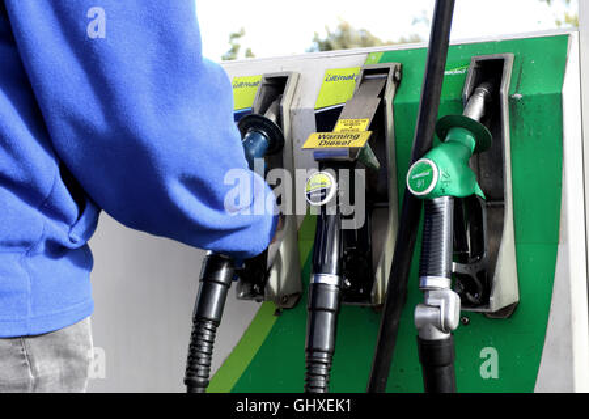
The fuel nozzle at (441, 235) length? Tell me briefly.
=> Roughly 0.44m.
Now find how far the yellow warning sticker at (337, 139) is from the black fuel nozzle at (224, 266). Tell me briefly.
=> Around 0.27m.
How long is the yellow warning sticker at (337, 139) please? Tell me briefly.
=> Roughly 0.09m at its longest.
